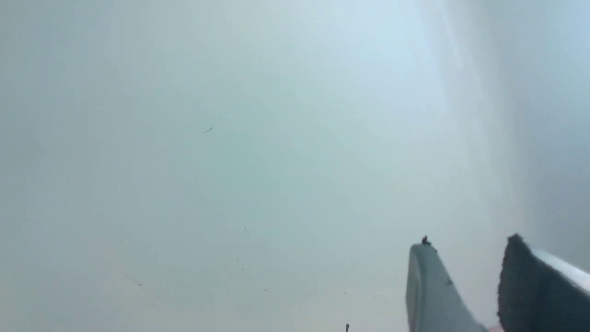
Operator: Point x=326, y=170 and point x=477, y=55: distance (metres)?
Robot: Best guess: 0.324 metres.
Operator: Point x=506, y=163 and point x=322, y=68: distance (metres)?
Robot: Best guess: 0.354 metres.
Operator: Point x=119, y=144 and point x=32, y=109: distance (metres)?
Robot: Best guess: 0.182 metres.
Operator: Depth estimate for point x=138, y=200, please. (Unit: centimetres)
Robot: 76.7 centimetres or so.
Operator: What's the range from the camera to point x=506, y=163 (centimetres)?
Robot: It's 71.5 centimetres away.
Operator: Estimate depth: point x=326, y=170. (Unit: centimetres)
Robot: 73.2 centimetres or so.
